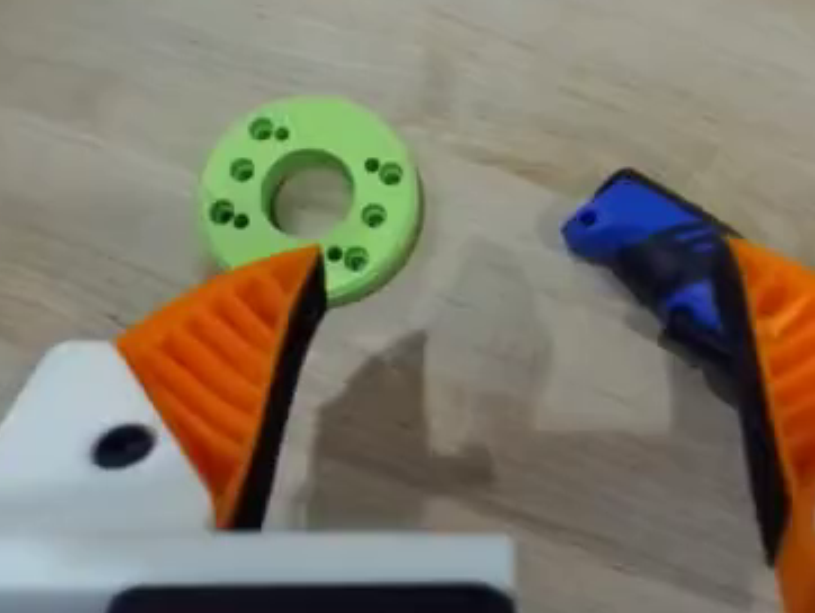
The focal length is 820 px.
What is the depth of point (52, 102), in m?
0.36
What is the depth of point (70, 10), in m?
0.38
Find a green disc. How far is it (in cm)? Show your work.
Location: (309, 131)
Endpoints: (210, 158), (417, 228)
Apparent size = sqrt((417 - 210)^2 + (228 - 158)^2) = 219 px
Actual size: about 9.0 cm
Depth = focal length * actual size / apparent size = 820 * 9.0 / 219 = 33.7 cm
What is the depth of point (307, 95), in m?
0.35
